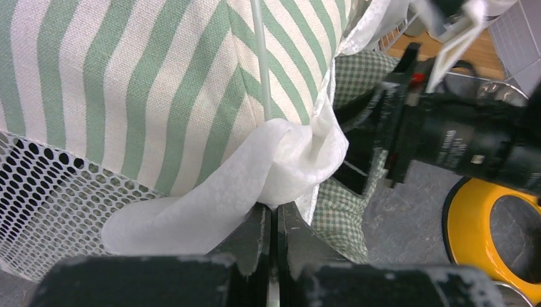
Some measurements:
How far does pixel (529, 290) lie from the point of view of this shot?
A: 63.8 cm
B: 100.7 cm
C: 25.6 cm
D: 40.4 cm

D

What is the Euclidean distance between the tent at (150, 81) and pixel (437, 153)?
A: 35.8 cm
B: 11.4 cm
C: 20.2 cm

C

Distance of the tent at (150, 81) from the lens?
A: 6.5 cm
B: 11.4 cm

B

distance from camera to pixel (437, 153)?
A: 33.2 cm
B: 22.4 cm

B

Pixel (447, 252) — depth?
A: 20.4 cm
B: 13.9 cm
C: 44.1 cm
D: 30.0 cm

C

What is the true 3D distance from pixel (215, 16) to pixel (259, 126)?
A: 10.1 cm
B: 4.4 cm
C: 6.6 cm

B

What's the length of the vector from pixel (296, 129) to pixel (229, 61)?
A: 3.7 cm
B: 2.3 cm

A

